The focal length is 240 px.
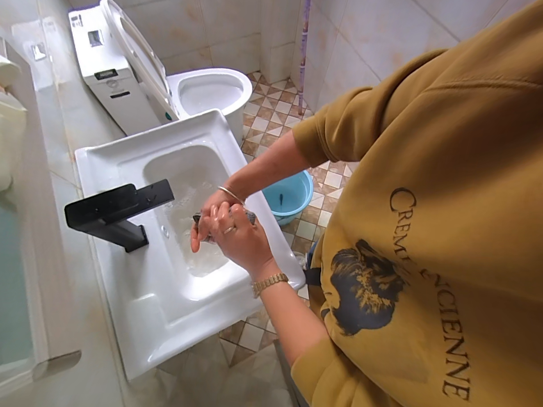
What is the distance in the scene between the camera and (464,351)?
16.9 centimetres

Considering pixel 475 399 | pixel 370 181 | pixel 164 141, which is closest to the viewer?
pixel 475 399

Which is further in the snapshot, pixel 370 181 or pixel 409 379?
pixel 370 181

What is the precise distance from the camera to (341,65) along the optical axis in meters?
1.34

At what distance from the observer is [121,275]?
1.589 feet

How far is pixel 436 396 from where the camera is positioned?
0.526ft

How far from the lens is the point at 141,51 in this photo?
1.02m

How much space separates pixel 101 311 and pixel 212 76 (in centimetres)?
126.7

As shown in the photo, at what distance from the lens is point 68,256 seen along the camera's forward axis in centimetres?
43.5

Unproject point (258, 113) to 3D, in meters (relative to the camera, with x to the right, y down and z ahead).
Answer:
(-0.090, -0.644, 1.712)

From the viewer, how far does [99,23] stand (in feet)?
2.86

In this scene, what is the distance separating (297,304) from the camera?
1.190 ft

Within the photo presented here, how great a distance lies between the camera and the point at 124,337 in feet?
1.42

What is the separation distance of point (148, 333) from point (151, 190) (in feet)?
0.90

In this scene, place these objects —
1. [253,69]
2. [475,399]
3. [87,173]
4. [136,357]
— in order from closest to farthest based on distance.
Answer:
1. [475,399]
2. [136,357]
3. [87,173]
4. [253,69]

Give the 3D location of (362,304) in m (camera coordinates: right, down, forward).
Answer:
(0.097, 0.108, 0.254)

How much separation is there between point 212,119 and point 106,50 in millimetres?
587

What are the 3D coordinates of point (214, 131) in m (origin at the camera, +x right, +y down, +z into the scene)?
(-0.151, -0.192, 0.635)

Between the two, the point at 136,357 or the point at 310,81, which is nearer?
the point at 136,357

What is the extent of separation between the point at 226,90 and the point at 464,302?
4.842 feet

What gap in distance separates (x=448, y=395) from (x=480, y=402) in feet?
0.06

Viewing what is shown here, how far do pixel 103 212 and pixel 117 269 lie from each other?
0.585 ft

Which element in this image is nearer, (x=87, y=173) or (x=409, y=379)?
(x=409, y=379)
